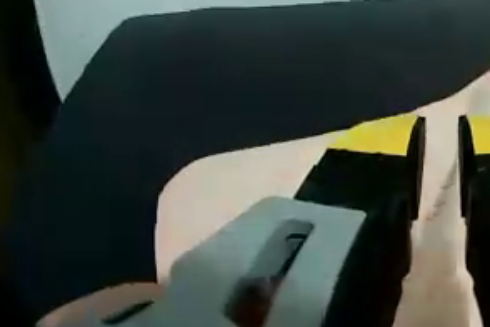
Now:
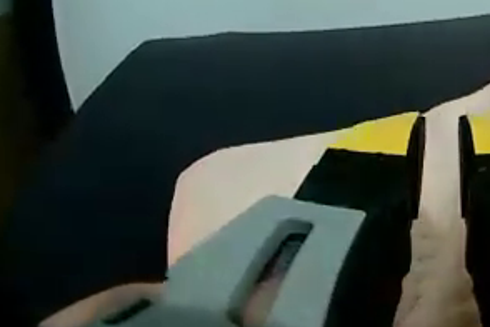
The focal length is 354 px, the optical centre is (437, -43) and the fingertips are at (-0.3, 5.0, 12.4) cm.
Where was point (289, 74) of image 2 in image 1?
[269, 63]
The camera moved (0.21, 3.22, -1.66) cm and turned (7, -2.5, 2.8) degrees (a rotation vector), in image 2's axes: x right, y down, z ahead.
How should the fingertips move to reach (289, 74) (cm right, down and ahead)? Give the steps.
Match in image 1: (269, 63)
Lens distortion: significant, but it mostly cancels in the depth
Corrected for the turn = (269, 63) rotated by (-7, 2.5, -2.8) degrees = (287, 118)
Parallax in y = 118 - 74 = 44 px
Pixels from centre = 118 - (-43) = 161 px
Depth = (focal length * move down - pixels from centre * move ahead) / parallax = (354 * 3.22 - 161 * (-1.66)) / 44 = (1139.88 - (-267.26)) / 44 = 1407.14 / 44 = 32.0 cm
Right of the camera ~ -14.9 cm
Down from the camera ~ 11.7 cm
From the fingertips = (right, down, depth) - fingertips = (-14.9, 11.7, 32.0) - (-0.3, 5.0, 12.4) = (-14.6, 6.7, 19.6) cm
If I closed now, would that point be between the fingertips? no
